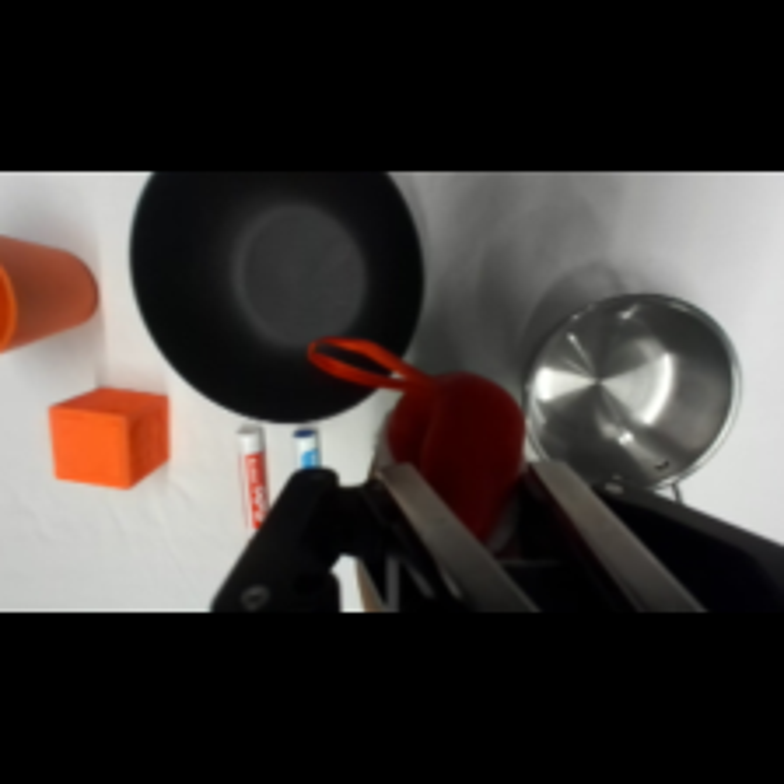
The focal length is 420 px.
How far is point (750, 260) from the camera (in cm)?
27.8
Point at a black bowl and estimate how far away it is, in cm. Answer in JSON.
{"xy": [278, 281], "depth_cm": 29.9}
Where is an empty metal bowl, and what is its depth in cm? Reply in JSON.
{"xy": [631, 386], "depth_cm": 29.6}
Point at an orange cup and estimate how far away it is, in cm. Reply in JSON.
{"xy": [36, 295], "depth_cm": 25.1}
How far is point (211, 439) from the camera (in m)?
0.334
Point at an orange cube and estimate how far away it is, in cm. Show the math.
Location: (110, 435)
Endpoints: (110, 390), (110, 484)
Apparent size = 484 − 390 = 94 px
Actual size ≈ 7.0 cm
Distance = focal length × actual size ÷ apparent size = 420 × 7.0 ÷ 94 = 31.3 cm
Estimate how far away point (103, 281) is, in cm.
30.7
